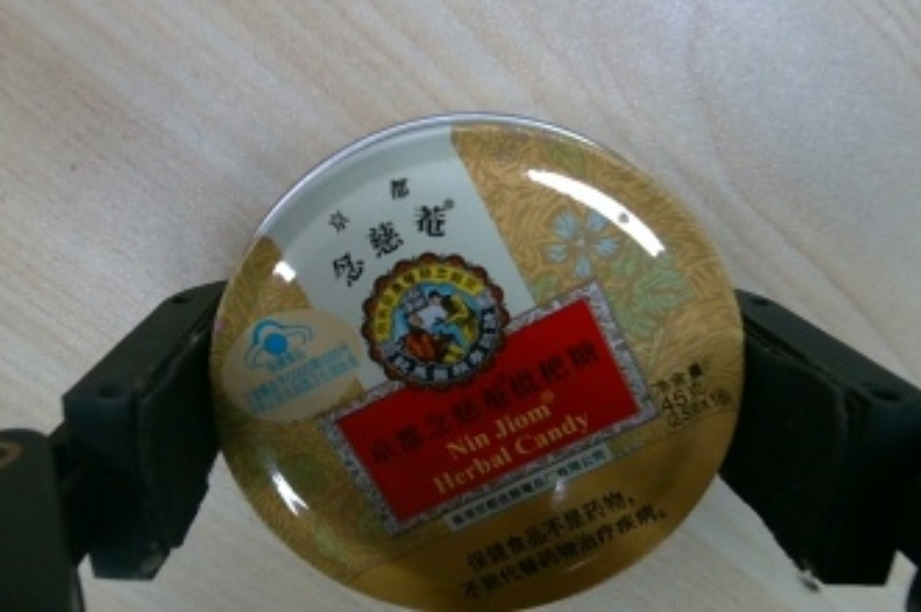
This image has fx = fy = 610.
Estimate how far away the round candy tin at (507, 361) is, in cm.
7.0
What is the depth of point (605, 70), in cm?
9.2
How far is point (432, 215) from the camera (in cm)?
6.4
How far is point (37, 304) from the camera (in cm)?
10.2
